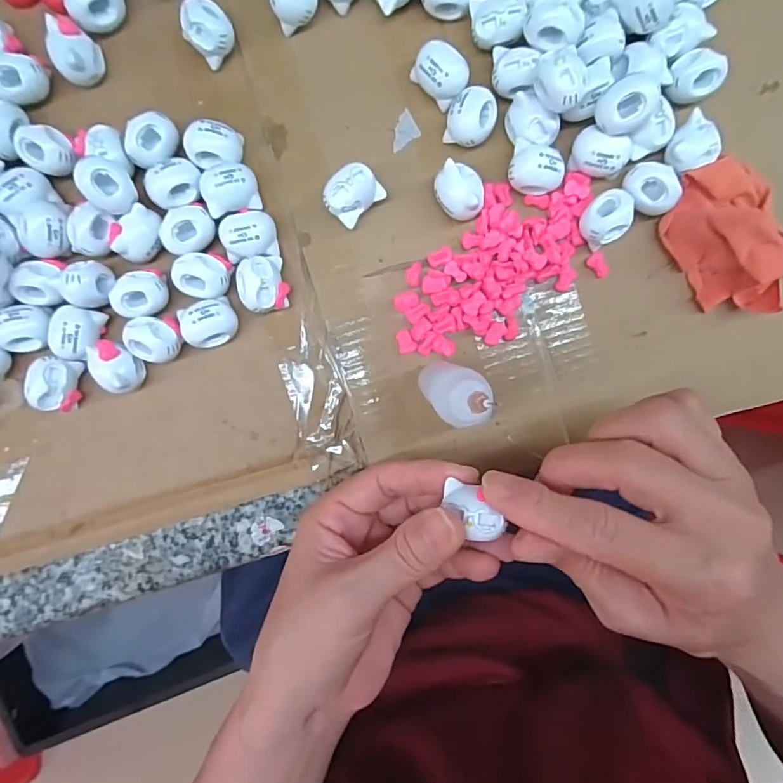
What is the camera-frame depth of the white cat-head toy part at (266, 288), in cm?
24.4
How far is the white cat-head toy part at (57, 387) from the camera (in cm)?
24.5
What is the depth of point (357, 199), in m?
0.231
